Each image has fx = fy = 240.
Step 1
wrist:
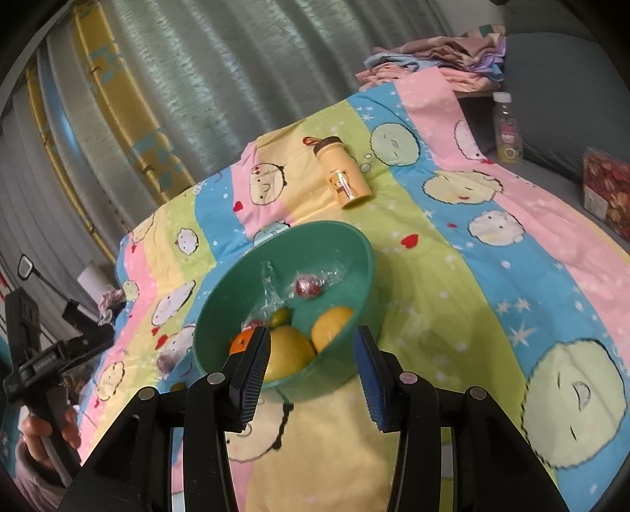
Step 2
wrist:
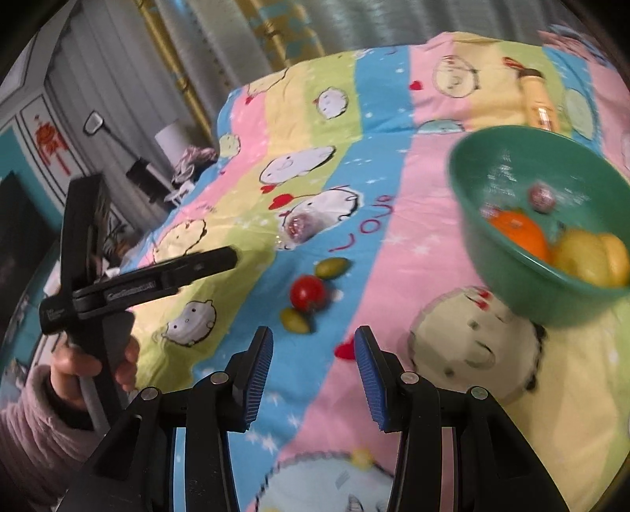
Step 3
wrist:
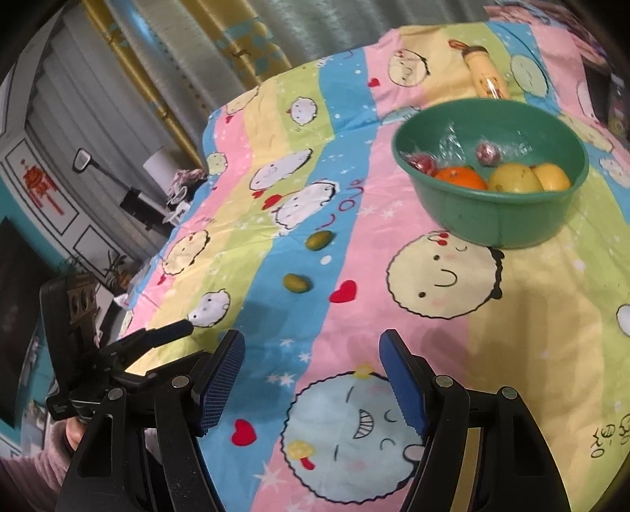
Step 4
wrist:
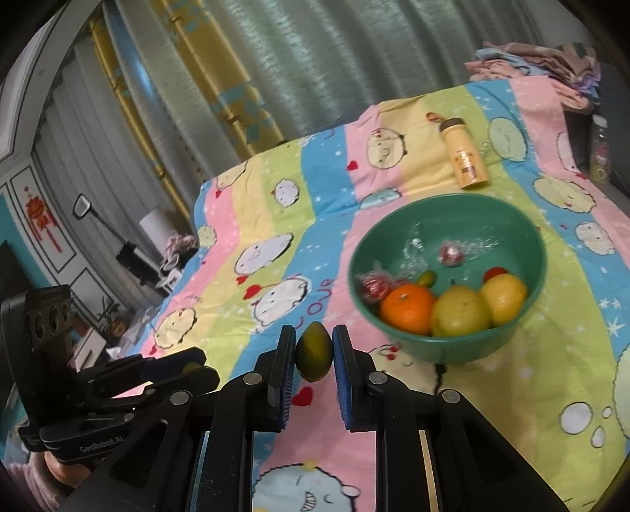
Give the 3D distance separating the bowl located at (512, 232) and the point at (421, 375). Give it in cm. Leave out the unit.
18.5
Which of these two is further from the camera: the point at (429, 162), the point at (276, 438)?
point at (429, 162)
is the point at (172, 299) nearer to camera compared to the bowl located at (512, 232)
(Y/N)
N
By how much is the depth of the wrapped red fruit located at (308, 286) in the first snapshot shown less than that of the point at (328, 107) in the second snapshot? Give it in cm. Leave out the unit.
16.4
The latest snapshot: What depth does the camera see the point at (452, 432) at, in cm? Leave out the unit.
5.0
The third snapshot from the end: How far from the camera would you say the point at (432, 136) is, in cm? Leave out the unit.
34.7
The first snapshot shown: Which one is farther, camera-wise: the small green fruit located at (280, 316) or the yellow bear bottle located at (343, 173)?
yellow bear bottle
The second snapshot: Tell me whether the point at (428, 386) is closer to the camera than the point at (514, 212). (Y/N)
Y
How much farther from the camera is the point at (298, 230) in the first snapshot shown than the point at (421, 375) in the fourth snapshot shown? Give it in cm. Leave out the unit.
9.7
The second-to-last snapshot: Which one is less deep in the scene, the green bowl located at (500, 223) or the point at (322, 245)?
green bowl located at (500, 223)
